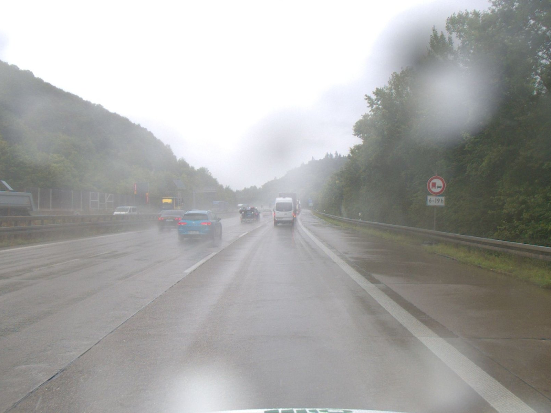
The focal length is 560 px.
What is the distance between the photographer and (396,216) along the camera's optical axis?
76.1 feet

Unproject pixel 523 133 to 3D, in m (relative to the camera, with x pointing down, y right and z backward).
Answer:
(-3.14, 11.19, -24.95)

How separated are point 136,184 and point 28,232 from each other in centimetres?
2543

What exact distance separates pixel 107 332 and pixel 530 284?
9.37 meters

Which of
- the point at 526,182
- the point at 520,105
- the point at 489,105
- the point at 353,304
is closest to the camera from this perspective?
the point at 353,304

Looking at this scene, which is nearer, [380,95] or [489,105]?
[489,105]

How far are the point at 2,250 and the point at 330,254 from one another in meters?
13.6

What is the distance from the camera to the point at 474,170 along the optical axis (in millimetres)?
25367

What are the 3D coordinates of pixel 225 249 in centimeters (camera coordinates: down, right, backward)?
(149, -185, -2057)

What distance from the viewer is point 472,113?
79.9 feet

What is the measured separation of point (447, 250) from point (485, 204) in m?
4.93

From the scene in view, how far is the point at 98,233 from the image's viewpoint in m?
32.9

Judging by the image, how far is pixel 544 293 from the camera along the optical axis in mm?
11323

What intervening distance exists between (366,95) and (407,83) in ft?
18.7

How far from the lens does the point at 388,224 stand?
23280mm

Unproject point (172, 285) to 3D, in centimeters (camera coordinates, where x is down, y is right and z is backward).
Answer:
(150, -206, -1109)

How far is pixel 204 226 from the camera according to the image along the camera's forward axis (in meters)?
24.7

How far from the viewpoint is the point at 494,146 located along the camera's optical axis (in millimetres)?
25311

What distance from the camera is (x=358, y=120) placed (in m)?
50.0

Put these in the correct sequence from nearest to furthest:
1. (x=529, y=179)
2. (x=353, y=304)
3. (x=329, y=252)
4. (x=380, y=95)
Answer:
(x=353, y=304) → (x=329, y=252) → (x=529, y=179) → (x=380, y=95)

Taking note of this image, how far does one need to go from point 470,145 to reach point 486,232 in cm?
401

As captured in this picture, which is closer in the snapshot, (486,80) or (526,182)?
(486,80)

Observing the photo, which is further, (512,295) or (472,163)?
(472,163)
